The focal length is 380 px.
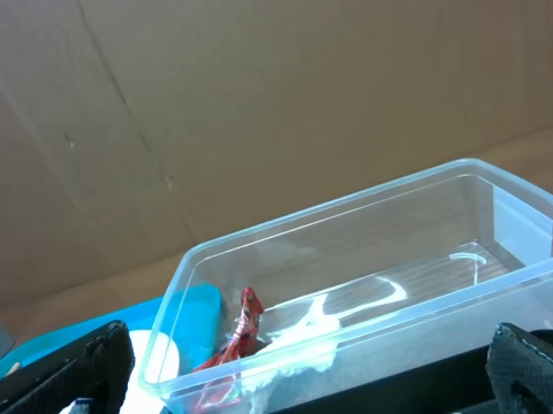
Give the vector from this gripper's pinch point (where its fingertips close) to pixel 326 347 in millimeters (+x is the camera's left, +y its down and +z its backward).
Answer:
(-24, 56, -143)

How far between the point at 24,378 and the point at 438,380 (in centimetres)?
25.3

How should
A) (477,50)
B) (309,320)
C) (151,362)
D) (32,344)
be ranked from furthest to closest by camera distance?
(477,50), (32,344), (309,320), (151,362)

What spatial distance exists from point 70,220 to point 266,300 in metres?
0.381

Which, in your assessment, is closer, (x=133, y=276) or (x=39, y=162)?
(x=39, y=162)

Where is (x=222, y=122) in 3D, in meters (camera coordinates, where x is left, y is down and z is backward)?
(0.080, -0.130, -0.580)

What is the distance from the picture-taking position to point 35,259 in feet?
2.133

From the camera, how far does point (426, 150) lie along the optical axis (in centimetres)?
61.9

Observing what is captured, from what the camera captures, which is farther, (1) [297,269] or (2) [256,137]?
(2) [256,137]

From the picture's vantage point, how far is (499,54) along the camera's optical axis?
0.565m

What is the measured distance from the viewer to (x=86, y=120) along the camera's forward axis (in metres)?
0.567

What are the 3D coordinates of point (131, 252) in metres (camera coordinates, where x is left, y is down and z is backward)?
(0.243, 0.077, -0.657)

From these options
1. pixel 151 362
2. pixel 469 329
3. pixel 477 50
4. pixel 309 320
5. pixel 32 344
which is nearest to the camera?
pixel 469 329

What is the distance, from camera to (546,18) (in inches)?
21.59

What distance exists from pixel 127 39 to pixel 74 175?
22.1cm

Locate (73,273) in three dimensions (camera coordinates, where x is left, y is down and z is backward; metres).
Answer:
(0.344, 0.113, -0.665)

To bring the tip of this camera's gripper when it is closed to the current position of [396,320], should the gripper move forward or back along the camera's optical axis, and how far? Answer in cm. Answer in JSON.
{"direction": "forward", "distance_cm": 13.5}

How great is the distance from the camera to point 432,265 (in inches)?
15.59

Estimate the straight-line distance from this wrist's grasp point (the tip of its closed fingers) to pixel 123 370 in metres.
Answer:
0.046

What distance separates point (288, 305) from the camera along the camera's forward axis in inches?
16.85

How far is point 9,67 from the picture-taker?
534mm

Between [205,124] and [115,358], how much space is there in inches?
20.45

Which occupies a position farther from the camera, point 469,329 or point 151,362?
point 151,362

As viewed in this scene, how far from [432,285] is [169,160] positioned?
426 mm

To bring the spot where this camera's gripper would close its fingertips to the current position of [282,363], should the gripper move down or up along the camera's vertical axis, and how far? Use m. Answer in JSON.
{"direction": "down", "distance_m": 0.067}

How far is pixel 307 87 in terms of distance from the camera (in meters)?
0.567

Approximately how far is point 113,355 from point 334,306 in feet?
1.084
